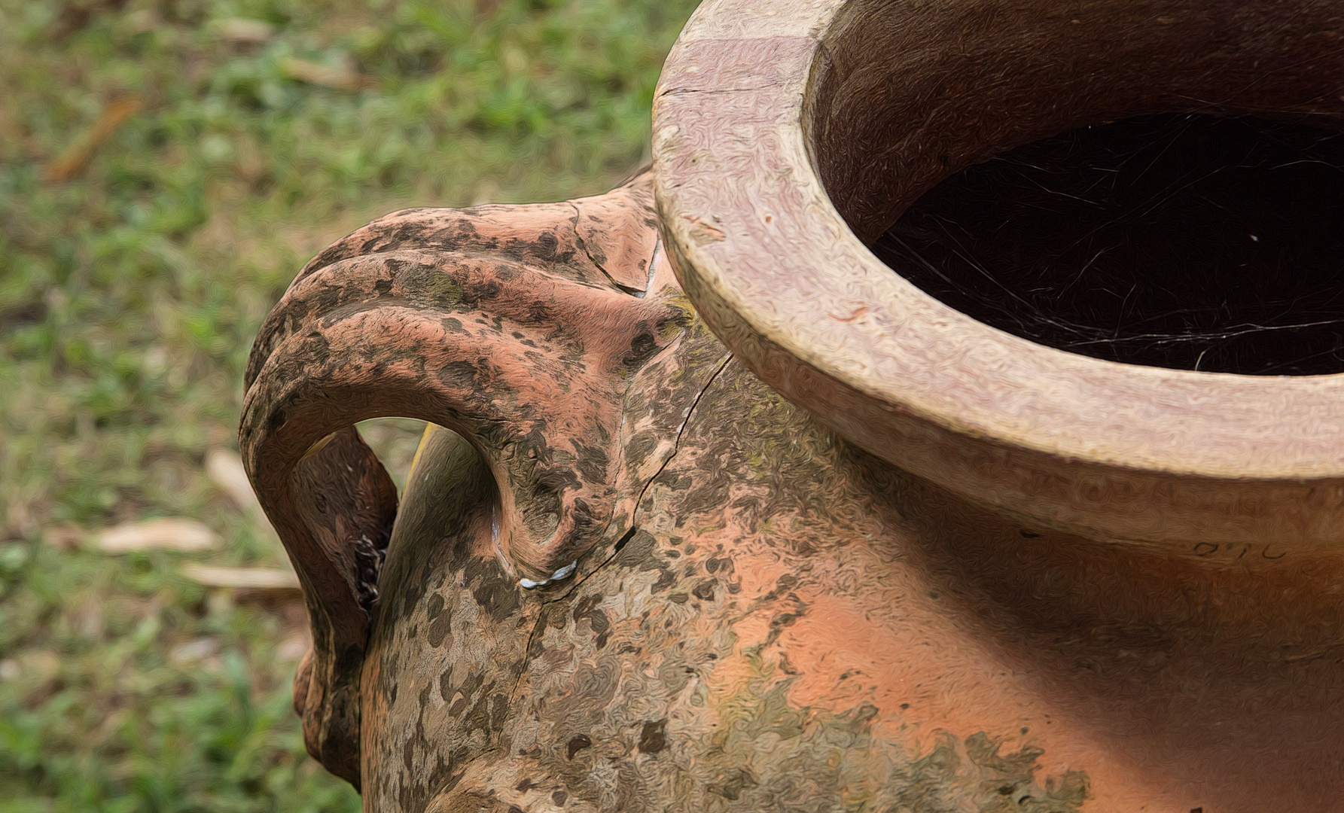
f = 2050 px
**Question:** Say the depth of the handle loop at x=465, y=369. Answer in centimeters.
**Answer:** Around 53.0 centimeters.

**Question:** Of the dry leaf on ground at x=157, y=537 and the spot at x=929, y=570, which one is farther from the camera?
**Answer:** The dry leaf on ground at x=157, y=537.

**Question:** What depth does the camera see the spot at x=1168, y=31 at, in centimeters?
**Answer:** Around 59.5 centimeters.

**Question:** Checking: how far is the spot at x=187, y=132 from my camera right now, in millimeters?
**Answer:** Around 1245 millimeters.

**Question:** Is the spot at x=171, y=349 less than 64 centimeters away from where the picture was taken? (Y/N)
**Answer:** N.

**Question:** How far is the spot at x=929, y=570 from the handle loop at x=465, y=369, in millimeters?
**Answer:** Around 131 millimeters.

